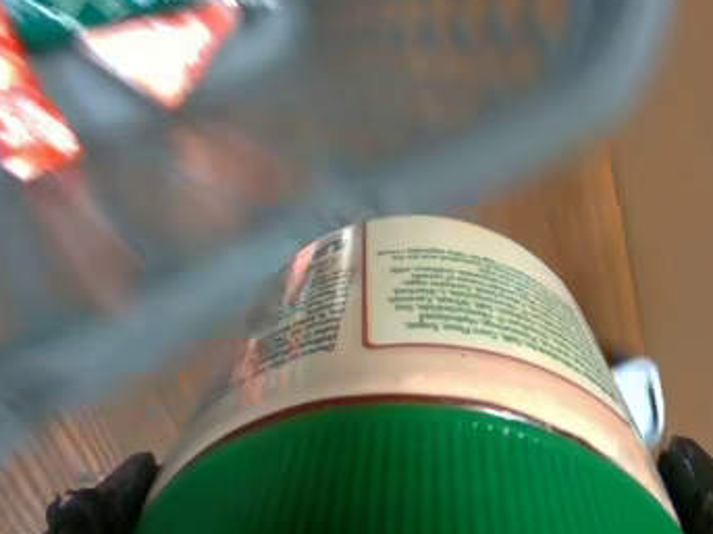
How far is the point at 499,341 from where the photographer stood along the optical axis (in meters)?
0.08

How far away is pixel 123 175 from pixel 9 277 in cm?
8.3

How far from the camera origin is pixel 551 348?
0.09 m

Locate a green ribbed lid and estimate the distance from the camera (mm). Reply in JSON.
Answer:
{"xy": [412, 478], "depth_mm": 64}

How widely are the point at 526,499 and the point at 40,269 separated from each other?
0.39m

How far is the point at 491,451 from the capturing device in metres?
0.07

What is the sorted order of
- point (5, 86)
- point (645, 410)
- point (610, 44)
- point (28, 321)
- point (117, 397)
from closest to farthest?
point (610, 44), point (5, 86), point (28, 321), point (117, 397), point (645, 410)

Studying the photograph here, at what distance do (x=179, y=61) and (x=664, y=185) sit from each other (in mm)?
462

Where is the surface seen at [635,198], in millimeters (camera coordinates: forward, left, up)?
(663, -285, 70)

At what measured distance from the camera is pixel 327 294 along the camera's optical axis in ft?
0.31

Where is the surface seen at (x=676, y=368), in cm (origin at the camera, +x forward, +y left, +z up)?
(72.6, -35.8, -11.4)

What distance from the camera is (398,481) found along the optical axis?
63mm

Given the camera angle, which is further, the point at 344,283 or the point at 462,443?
the point at 344,283

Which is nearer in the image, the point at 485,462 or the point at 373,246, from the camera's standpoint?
the point at 485,462

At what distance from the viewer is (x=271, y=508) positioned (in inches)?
2.54

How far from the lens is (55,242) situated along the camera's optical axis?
1.298 feet

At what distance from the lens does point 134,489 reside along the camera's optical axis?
0.275ft

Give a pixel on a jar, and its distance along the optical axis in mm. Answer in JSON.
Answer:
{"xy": [433, 318], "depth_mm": 83}
